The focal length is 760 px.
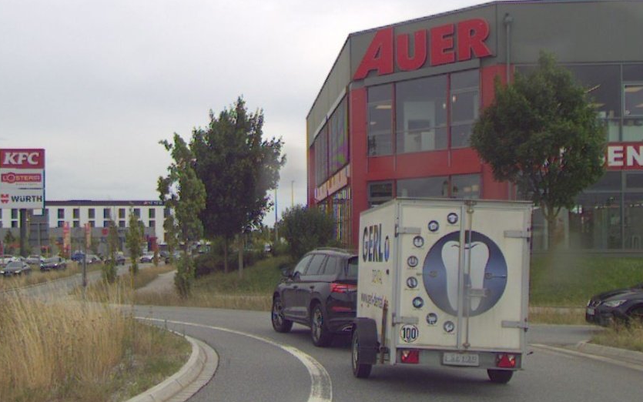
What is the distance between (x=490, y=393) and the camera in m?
8.20

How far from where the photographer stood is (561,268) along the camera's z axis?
29.6 meters

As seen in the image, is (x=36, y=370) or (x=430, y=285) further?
(x=430, y=285)

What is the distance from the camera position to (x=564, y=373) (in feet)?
32.9

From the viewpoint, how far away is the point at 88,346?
8617 millimetres

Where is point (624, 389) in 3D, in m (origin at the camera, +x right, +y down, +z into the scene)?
(3.36, 2.05, 9.08)

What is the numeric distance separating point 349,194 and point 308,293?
26.2 meters

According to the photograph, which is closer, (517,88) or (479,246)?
(479,246)

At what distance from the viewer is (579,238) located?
3902 cm

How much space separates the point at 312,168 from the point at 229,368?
151ft

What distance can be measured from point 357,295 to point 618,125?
28441mm

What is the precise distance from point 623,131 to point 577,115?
9323 millimetres

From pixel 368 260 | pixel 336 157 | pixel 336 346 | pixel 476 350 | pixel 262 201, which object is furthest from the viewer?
pixel 336 157

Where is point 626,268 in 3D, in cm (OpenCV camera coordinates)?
(1085, 239, 2933)

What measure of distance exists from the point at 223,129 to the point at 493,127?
41.3 ft

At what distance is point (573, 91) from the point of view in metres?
28.3

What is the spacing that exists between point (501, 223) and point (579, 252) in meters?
25.7

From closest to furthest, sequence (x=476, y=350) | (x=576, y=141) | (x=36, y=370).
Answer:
1. (x=36, y=370)
2. (x=476, y=350)
3. (x=576, y=141)

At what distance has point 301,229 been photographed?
1468 inches

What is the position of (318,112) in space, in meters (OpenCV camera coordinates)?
(-0.33, -5.62, 50.89)

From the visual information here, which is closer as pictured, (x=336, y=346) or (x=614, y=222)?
(x=336, y=346)

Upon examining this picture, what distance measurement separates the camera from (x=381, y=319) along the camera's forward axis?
8344 mm

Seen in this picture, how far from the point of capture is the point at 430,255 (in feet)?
26.8
